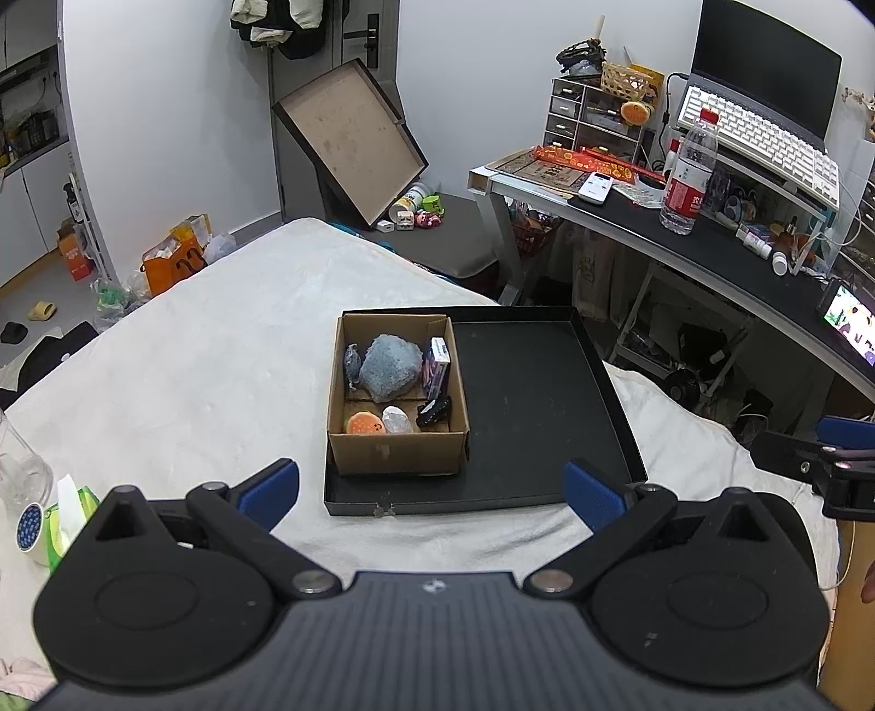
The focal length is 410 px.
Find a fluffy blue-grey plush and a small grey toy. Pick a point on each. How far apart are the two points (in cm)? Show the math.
Fluffy blue-grey plush: at (391, 367), depth ≈ 47.8 cm
Small grey toy: at (351, 362), depth ≈ 50.2 cm
Offset in the image plane ≈ 5.3 cm
Depth offset = 50.2 − 47.8 = 2.4 cm
Total distance = √(offset in the image plane² + depth offset²) = √(5.3² + 2.4²) = 5.8 cm
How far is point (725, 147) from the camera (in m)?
0.473
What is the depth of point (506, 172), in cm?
61.3
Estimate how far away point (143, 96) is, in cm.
92.5
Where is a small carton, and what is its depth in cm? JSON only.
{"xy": [436, 365], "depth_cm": 48.7}
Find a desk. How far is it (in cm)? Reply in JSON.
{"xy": [711, 252], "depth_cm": 49.1}
